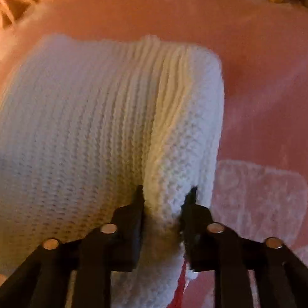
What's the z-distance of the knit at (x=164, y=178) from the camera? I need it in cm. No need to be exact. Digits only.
10
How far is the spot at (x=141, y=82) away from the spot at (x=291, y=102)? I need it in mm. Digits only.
166
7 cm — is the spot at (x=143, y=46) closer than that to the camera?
no
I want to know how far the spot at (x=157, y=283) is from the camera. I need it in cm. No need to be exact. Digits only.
9
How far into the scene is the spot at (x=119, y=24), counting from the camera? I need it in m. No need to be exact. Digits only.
0.25
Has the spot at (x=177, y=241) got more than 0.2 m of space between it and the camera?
no
